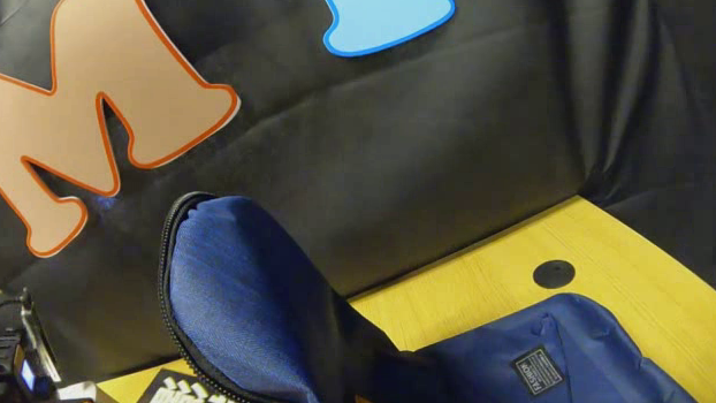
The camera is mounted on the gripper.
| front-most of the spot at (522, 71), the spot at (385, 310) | the spot at (522, 71) |
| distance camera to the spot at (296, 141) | 39.7 centimetres |
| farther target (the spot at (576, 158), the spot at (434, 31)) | the spot at (576, 158) |
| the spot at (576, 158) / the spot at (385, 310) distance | 37.0 centimetres |
